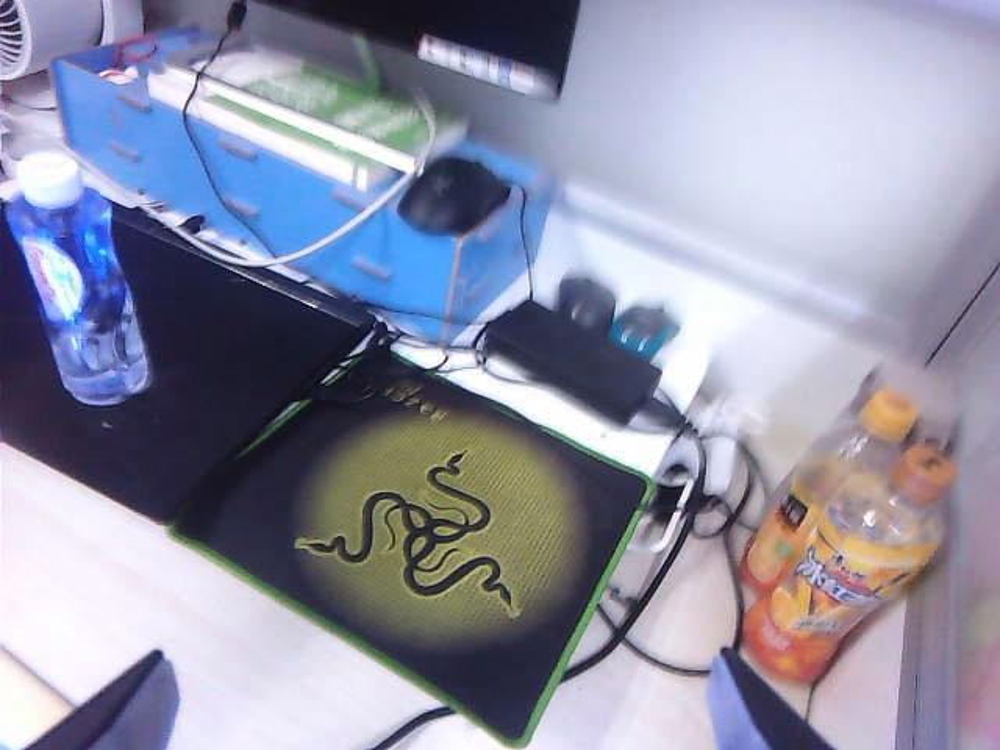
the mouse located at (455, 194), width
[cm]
Width-wise, the mouse located at (455, 194) comes in at 6.6 cm.

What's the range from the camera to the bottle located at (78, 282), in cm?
The distance from the camera to the bottle located at (78, 282) is 44.6 cm.

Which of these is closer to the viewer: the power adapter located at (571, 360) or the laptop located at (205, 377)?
Looking at the power adapter located at (571, 360) and the laptop located at (205, 377), what sits nearer the lens is the laptop.

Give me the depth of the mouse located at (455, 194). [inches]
The estimated depth of the mouse located at (455, 194) from the camera is 24.3 in.

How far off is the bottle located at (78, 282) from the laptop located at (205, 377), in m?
The laptop located at (205, 377) and the bottle located at (78, 282) sit about 0.132 m from each other.

